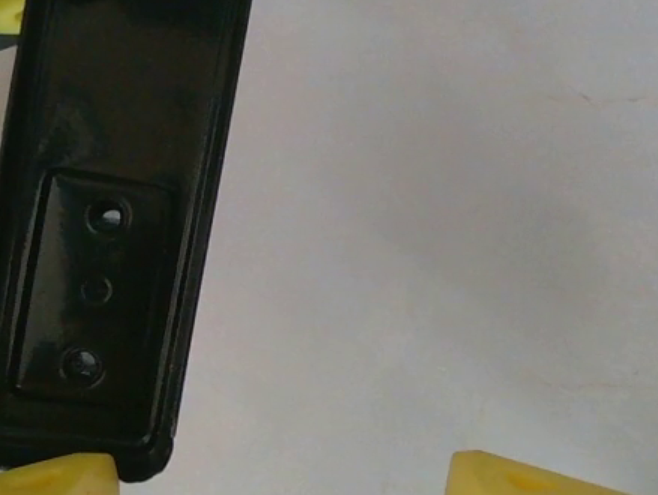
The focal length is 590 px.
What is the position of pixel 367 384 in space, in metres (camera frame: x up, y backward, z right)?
(-0.047, -0.203, 0.013)

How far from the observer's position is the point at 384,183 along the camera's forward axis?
227 millimetres

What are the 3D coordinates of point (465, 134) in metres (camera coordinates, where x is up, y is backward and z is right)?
(0.040, -0.215, 0.048)

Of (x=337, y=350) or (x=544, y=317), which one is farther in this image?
(x=337, y=350)

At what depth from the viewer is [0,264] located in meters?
0.081

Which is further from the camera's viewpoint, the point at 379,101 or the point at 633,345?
the point at 379,101

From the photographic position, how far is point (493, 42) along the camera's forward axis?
0.727 feet

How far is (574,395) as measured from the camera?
0.553 ft

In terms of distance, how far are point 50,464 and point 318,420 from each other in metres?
0.138

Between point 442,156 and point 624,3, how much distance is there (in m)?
0.072

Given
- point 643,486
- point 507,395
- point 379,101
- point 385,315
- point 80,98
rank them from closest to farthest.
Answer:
point 80,98
point 643,486
point 507,395
point 385,315
point 379,101

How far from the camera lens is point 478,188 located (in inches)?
8.09

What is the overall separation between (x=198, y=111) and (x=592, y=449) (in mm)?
138

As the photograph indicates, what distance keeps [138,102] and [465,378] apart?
0.137 meters

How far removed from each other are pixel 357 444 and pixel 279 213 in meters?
0.102

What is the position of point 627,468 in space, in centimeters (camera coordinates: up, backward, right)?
(-5.7, -15.7, 7.6)

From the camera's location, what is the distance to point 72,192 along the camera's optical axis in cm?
8.4

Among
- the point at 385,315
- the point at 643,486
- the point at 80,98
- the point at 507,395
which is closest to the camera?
the point at 80,98

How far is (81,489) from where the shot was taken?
3.03 inches

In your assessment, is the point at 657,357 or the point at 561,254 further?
the point at 561,254

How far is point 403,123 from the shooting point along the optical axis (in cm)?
23.1

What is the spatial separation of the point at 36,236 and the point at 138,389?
27 millimetres

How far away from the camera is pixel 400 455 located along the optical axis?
0.189 meters
